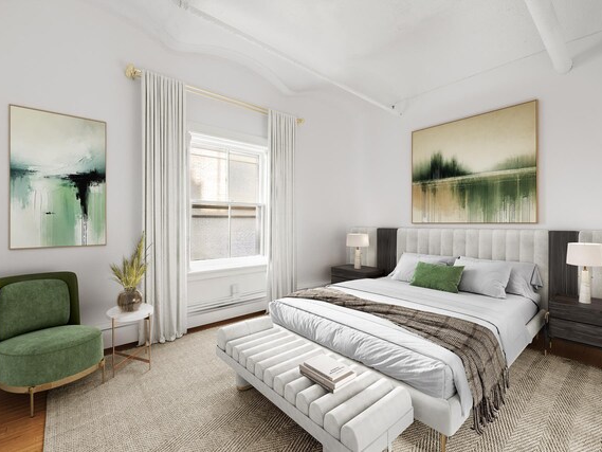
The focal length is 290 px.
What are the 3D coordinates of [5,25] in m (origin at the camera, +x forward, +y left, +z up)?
(2.41, 2.50, 1.69)

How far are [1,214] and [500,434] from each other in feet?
13.3

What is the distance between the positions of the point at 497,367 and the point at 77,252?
366cm

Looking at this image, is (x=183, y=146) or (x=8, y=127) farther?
(x=183, y=146)

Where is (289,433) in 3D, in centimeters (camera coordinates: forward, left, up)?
(183, 8, -131)

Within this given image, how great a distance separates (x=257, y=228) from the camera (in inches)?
169

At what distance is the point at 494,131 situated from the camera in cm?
367

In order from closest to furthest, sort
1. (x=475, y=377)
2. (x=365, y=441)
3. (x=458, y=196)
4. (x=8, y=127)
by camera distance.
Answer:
(x=365, y=441) → (x=475, y=377) → (x=8, y=127) → (x=458, y=196)

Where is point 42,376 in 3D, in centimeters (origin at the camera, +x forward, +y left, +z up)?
(198, 179, -104)

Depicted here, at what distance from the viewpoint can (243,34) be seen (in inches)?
106

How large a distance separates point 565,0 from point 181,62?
3788 mm

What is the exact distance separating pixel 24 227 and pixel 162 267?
1.20m

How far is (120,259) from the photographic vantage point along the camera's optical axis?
3.00m

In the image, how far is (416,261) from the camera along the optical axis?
12.5 ft

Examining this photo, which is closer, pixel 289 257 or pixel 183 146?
pixel 183 146

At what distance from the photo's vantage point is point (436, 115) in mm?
4238

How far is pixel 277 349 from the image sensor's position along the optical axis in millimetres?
2102

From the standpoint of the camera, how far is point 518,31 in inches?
117

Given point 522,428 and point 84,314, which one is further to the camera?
point 84,314

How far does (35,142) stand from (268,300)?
3063 mm

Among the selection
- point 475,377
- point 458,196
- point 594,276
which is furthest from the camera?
point 458,196

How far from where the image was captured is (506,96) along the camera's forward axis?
11.8 feet

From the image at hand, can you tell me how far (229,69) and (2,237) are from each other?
2.97m
